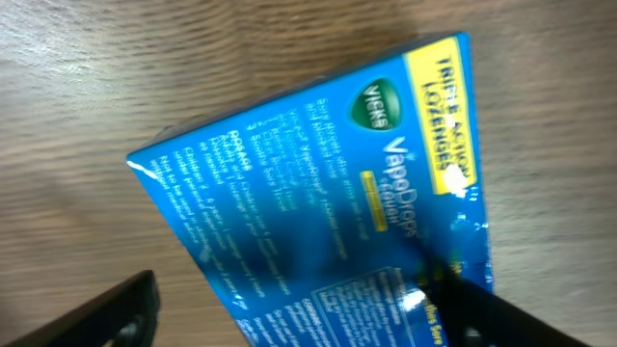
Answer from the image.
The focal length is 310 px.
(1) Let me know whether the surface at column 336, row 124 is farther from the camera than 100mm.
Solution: no
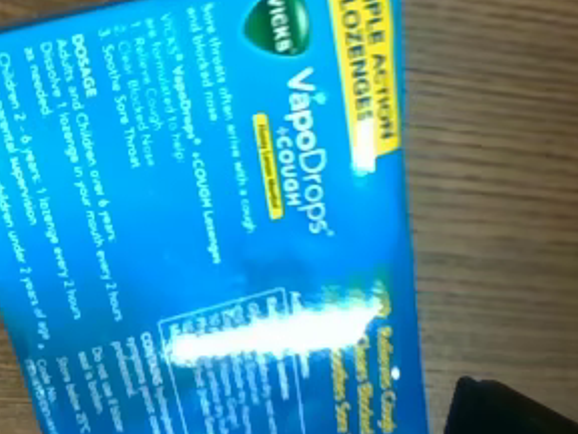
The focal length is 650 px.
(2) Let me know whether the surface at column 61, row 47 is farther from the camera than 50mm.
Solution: yes
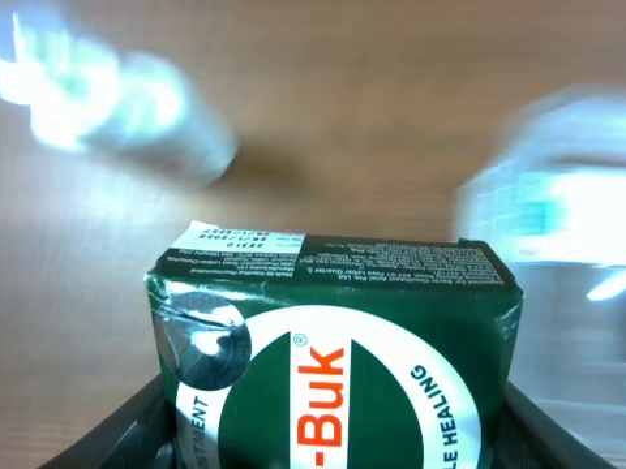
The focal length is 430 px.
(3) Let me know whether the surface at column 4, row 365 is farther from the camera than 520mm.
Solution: no
